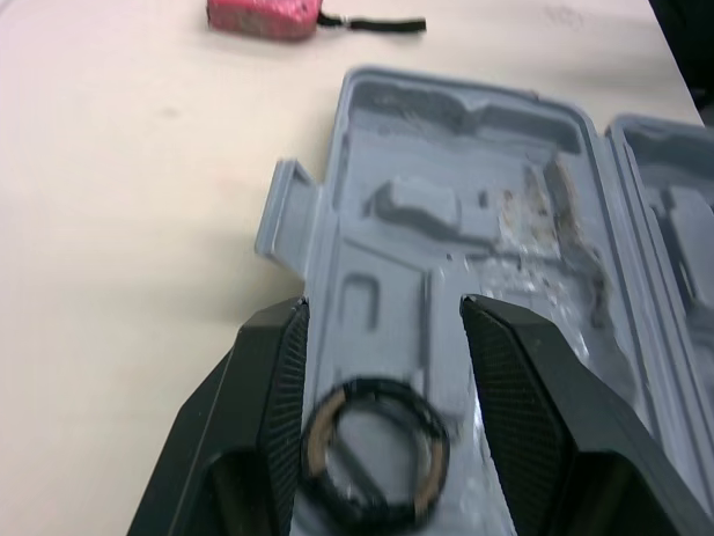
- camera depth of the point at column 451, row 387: 15.2 cm
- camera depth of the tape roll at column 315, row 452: 13.4 cm
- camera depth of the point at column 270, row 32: 25.1 cm
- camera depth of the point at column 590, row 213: 19.5 cm
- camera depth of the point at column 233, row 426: 6.0 cm
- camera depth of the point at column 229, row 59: 24.2 cm
